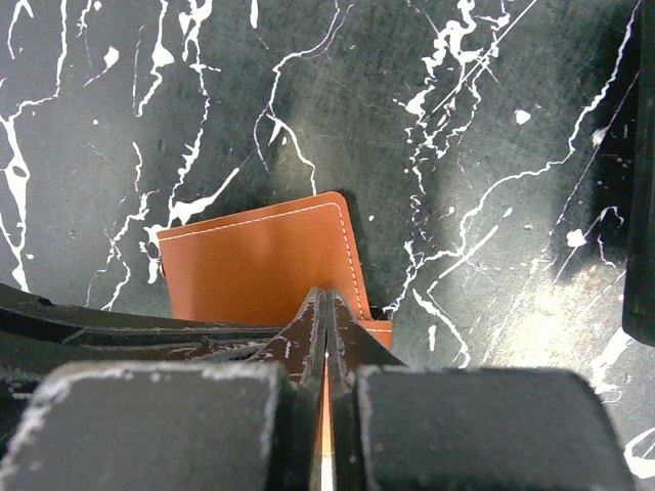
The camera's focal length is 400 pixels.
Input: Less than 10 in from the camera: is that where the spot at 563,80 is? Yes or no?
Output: yes
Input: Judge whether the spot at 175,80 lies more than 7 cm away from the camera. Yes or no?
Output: yes
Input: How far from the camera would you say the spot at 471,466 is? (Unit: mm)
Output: 30 mm
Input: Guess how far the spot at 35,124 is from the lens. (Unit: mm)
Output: 164 mm
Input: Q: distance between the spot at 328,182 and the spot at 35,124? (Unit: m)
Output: 0.125 m
